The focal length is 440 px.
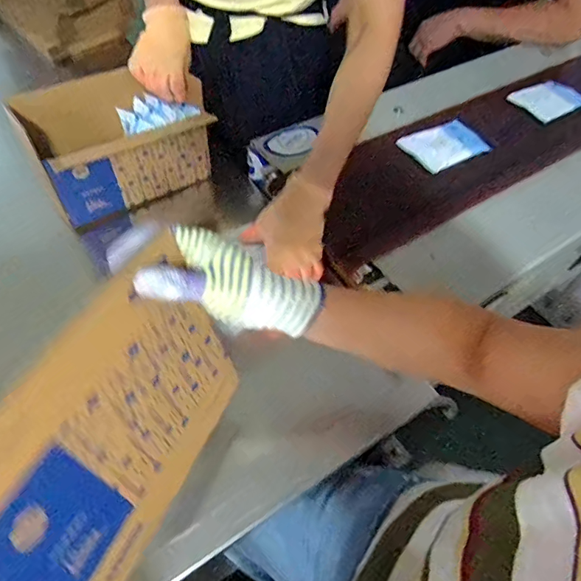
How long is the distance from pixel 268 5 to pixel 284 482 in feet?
2.320

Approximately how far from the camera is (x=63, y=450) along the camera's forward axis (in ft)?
0.914

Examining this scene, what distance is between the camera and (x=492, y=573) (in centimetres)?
29.2

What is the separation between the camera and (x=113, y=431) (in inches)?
12.39

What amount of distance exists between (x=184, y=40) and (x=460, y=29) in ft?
2.186

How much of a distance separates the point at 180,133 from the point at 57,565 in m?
0.569

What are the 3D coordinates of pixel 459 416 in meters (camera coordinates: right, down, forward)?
(0.213, 0.159, 0.566)

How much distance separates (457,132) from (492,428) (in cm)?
46.7

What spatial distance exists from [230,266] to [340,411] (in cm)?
41.1

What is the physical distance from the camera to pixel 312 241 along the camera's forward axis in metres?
0.565

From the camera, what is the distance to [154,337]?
338 millimetres

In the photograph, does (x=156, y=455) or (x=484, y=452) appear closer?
(x=156, y=455)

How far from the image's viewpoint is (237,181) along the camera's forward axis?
2.603 feet

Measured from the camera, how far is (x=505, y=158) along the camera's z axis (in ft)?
3.537

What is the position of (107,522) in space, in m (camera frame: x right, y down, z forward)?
(-0.136, 0.172, 0.328)

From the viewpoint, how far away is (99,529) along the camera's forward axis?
323mm

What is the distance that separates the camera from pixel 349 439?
2.214 feet

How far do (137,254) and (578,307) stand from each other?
1.589m

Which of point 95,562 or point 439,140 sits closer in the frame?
point 95,562

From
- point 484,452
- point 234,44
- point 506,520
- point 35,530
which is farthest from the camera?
point 234,44

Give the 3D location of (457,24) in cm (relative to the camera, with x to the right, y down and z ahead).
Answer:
(36.7, -58.6, 97.6)

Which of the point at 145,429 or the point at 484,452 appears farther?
the point at 484,452

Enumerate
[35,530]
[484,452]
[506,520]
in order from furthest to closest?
[484,452] → [506,520] → [35,530]
